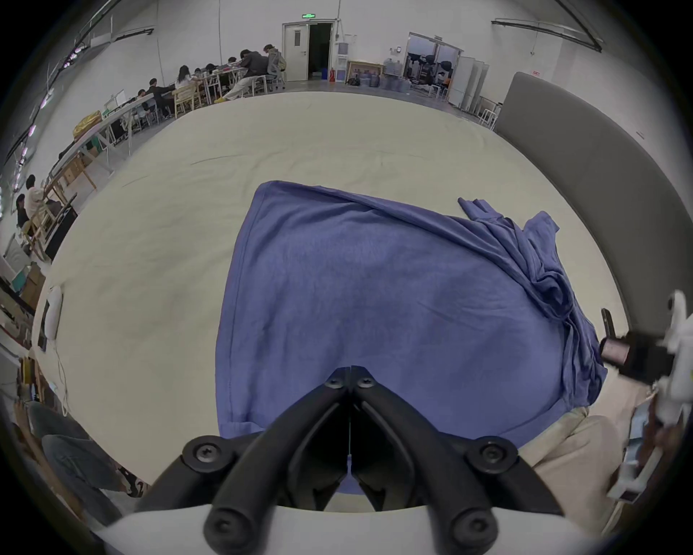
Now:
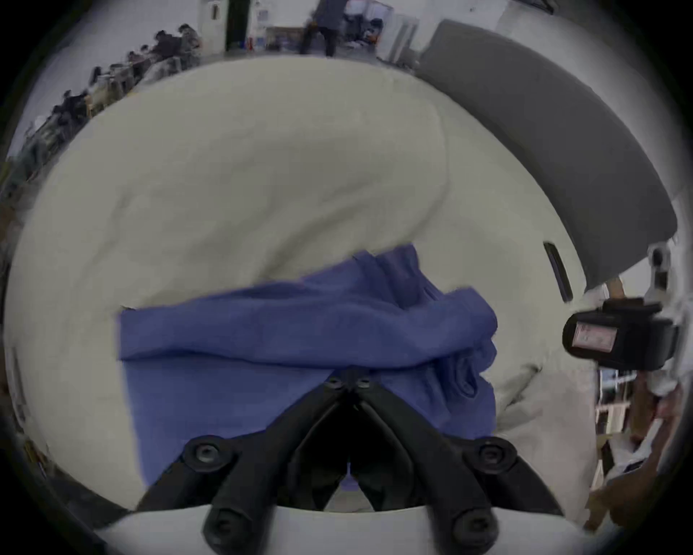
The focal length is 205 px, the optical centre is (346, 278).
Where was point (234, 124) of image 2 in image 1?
[376, 170]
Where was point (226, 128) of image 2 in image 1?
[370, 171]
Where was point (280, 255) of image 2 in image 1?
[442, 299]
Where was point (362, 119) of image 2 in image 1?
[474, 188]
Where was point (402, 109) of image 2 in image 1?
[498, 178]
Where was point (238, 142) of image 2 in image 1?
[387, 190]
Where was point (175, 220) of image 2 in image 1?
[347, 246]
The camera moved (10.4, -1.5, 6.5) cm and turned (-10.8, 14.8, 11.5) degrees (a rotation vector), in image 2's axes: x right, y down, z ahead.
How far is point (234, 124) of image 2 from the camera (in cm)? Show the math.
Same point in image 1: (376, 170)
Lens distortion: too large to triangulate
Depth by eye ~ 23.6 cm
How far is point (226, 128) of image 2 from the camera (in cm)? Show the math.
Same point in image 1: (370, 171)
Lens distortion: too large to triangulate
Depth by eye ~ 22.9 cm
